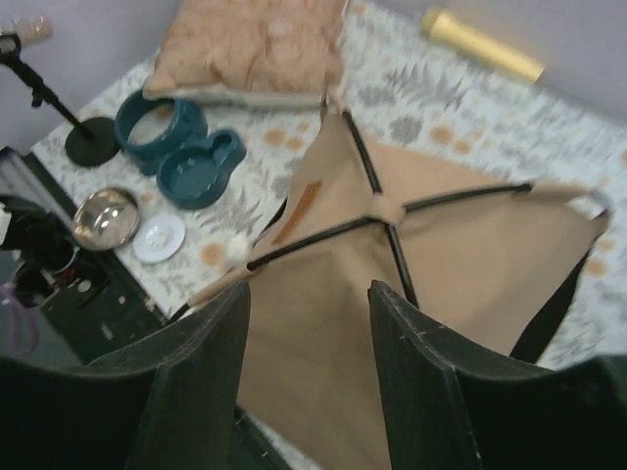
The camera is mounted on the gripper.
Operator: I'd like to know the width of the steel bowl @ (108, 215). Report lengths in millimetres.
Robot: 109 mm
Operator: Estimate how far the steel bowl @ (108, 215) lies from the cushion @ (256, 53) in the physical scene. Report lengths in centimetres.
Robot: 38.0 cm
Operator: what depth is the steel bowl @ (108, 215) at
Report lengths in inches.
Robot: 26.4 in
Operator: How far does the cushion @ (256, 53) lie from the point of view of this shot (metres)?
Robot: 0.648 m
